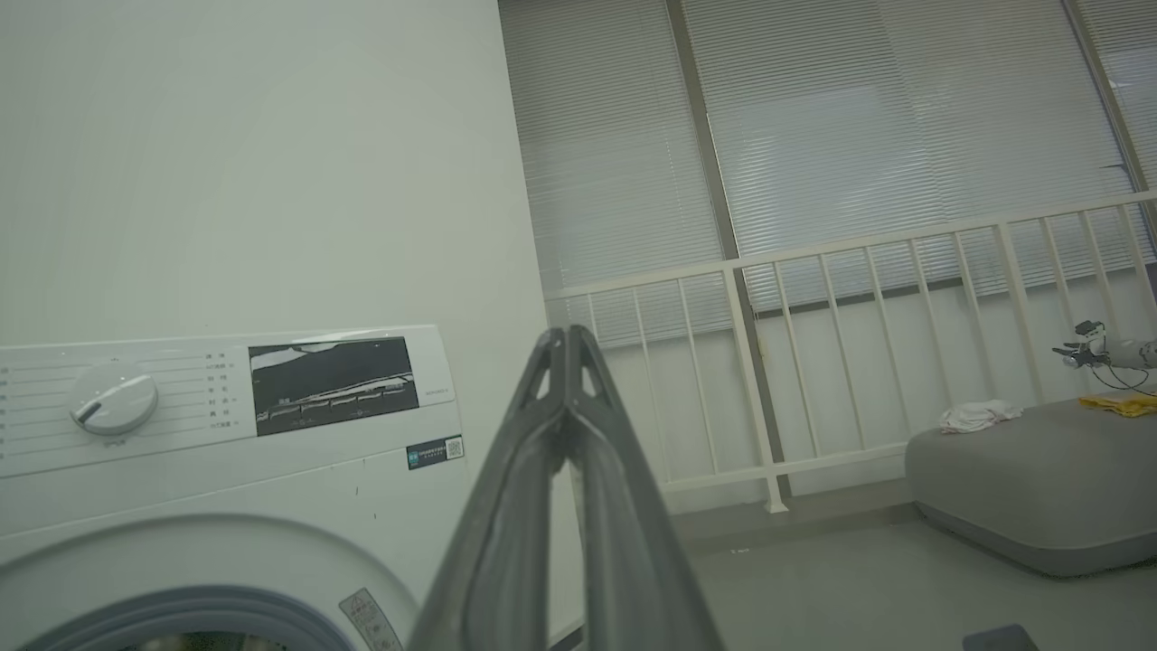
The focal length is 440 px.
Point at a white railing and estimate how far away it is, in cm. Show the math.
Pixel: (998, 222)
Opposite edges: (850, 239), (886, 456)
Size in the image = sqrt((886 - 850)**2 + (456 - 239)**2) = 220 px
Physical size ~ 79.7 cm
Depth = focal length * physical size / size in the image = 440 * 79.7 / 220 = 159.4 cm
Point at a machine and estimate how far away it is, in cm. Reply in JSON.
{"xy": [235, 482], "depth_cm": 37.4}
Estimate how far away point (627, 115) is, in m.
1.699
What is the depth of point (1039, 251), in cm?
150.4
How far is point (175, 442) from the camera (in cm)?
35.4
